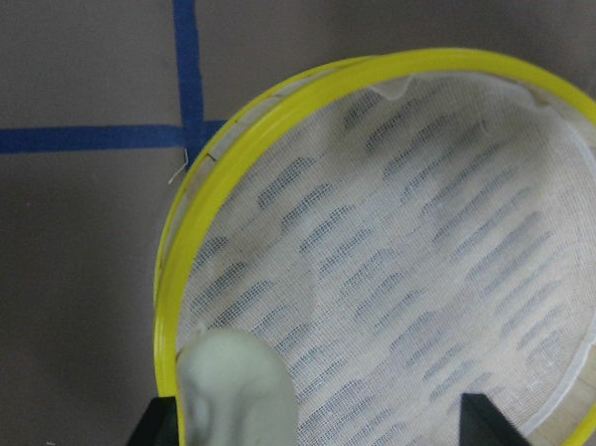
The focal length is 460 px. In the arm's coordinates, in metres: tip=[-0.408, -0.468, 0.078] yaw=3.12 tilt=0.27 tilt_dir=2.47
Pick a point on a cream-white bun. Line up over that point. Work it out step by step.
Cream-white bun: pixel (238, 408)
Going straight down, the gripper lands at: (280, 333)
Error right in the image ≈ -0.025 m
Error up in the image ≈ -0.008 m
Image right, in the arm's axes = (cos(yaw), sin(yaw)) = (cos(3.12), sin(3.12)) = (-1.000, 0.022)
Image up, in the arm's axes = (-sin(yaw), cos(yaw)) = (-0.022, -1.000)
Move = error right × image right + error up × image up = -0.025 × (-1.000, 0.022) + (-0.008) × (-0.022, -1.000) = (0.025, 0.007) m
Target = tip + move = (-0.408, -0.468) + (0.025, 0.007) = (-0.383, -0.461) m
Distance to move = √(0.025² + 0.007²) = 0.026 m
Lined up already (within 0.02 m)? 0.026 ≥ 0.02, so no
